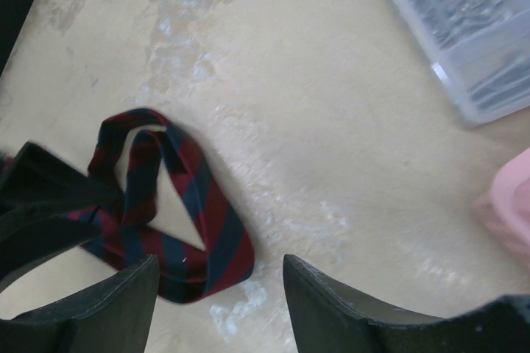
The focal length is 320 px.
Checking alignment with the pink basket at pixel (500,207): does the arm go left or right?
Answer:
right
From the fingertips, how far forward (along the gripper axis) is the pink basket at pixel (500,207) (mm)?
Answer:
about 14 mm
